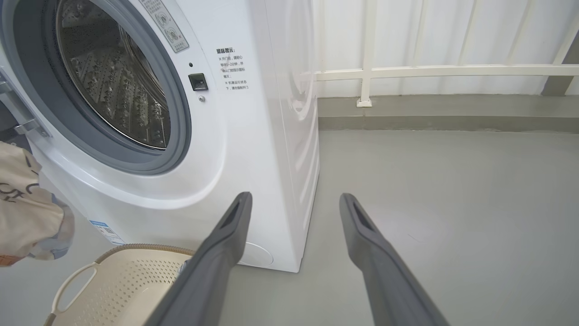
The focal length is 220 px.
Q1. What's the extra depth of pixel (440, 69) beyond pixel (227, 126) (inches)? No need to be exact.
A1. 23 inches

Q2. What's the range from the camera to the white railing near (429, 70) (inches)? No need to be exact.
A2. 35 inches

Q3. Work out how far the white railing near (429, 70) is from pixel (227, 126). In inches, please. No need to be exact.
A3. 37 inches

Q4. Next, the distance between pixel (273, 148) and pixel (476, 233). In inches, please. No need to be exact.
A4. 23 inches

Q5. I want to know how far pixel (437, 89) is from the camera. In inches, please. No need to be exact.
A5. 41 inches

Q6. How far off is pixel (273, 148) from whoever took this picture (inches)? No need to be exact.
A6. 12 inches

Q7. is the camera less than 23 inches away from pixel (85, 133)
Write 1 for yes and 0 for no.
A7. 1

Q8. When you look at this picture and think about how far things are from the camera, which would you say is nearer, pixel (476, 233) or pixel (524, 150)?
A8. Pixel (476, 233)

